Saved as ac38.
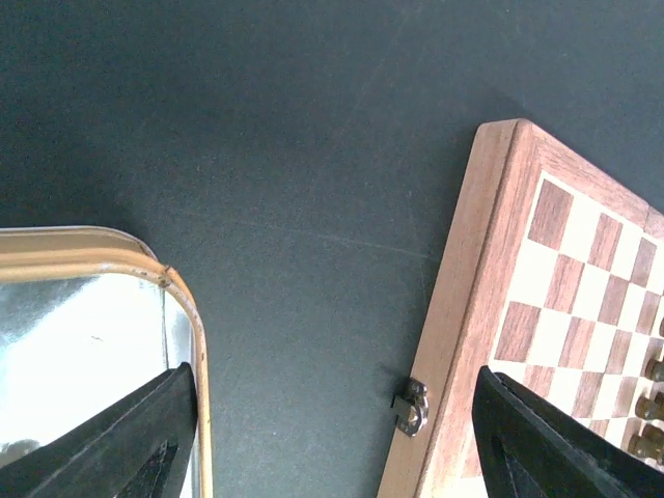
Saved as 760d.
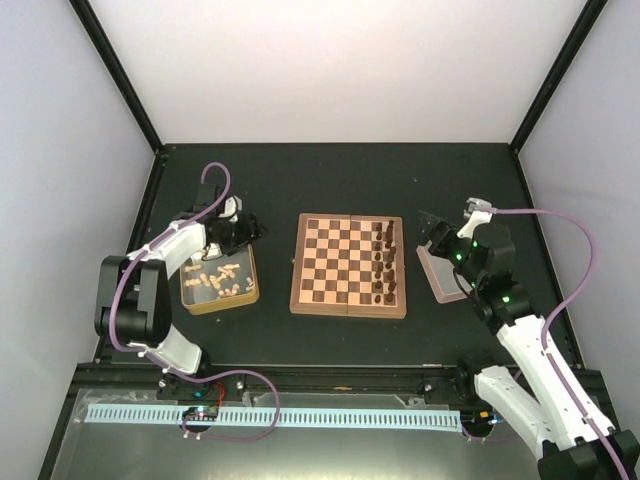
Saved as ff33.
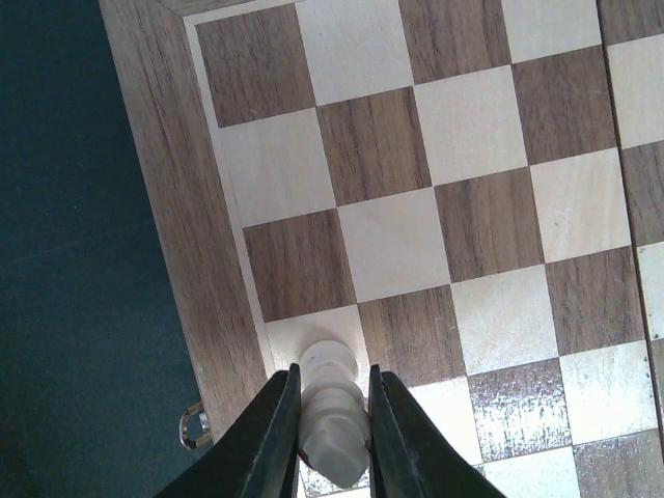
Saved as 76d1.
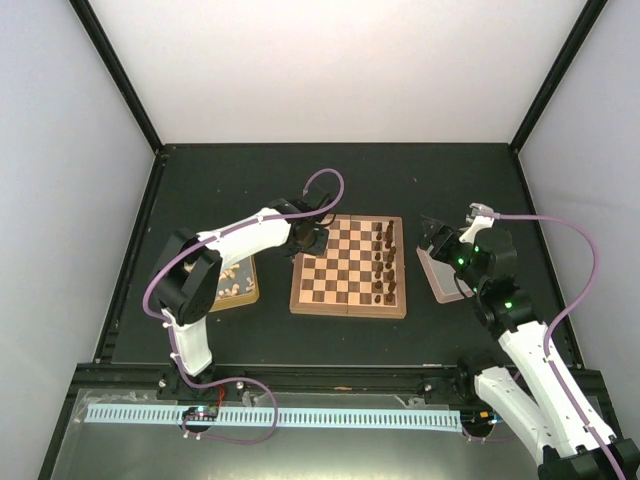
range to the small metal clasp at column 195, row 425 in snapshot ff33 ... 0.142 m
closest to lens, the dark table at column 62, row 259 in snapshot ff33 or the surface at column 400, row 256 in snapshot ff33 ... The surface at column 400, row 256 in snapshot ff33
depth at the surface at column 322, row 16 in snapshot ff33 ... 0.119 m
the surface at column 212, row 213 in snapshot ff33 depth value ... 0.125 m
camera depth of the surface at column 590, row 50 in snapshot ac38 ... 0.242 m
